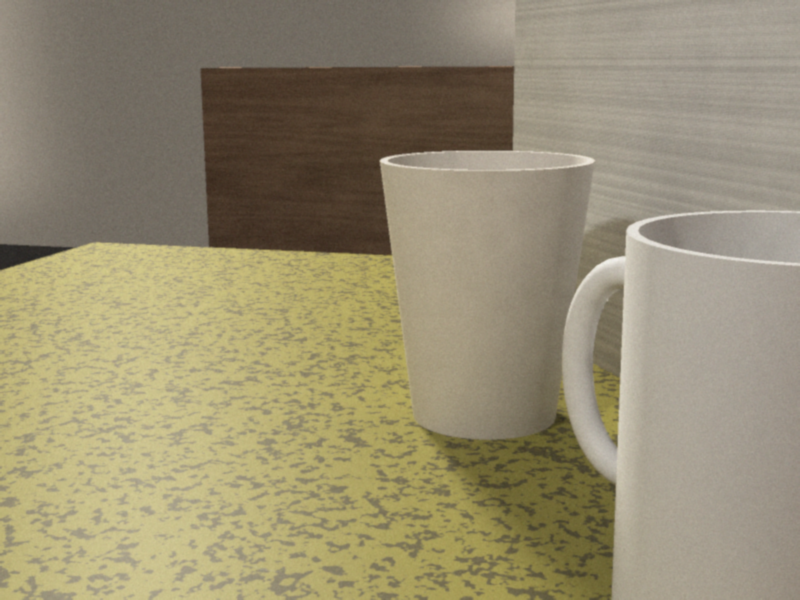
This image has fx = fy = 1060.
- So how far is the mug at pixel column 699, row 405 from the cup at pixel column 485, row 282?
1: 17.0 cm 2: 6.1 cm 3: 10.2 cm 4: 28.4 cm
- 1
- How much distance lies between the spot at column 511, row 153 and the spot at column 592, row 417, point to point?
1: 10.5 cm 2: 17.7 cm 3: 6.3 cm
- 2
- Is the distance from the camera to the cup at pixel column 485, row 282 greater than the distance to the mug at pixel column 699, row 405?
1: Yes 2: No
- 1
